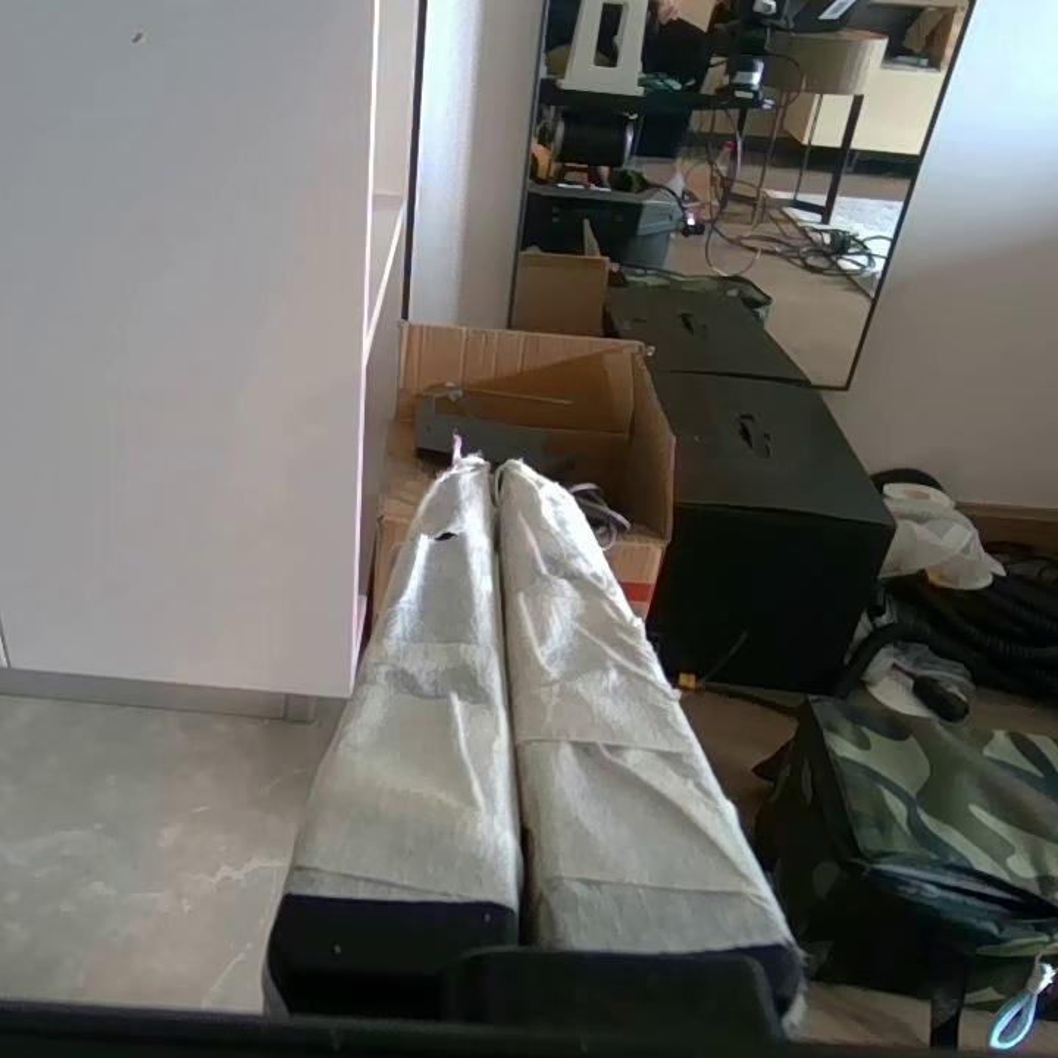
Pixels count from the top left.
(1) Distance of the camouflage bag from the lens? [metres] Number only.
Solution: 0.752
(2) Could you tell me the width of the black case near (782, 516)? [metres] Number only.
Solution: 0.237
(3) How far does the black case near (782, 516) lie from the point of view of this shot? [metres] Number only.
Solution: 1.047
